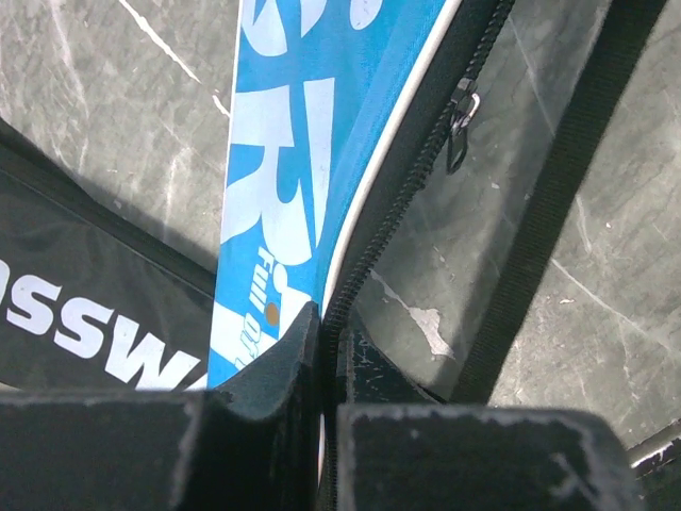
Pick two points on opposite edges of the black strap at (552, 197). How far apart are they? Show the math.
Physical span ≈ 2.1 cm
Opposite edges: (534, 189), (571, 206)
Apparent span = sqrt((571 - 534)^2 + (206 - 189)^2) = 41 px
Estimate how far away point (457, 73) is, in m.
0.099
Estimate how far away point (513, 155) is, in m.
0.244
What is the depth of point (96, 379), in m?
0.322
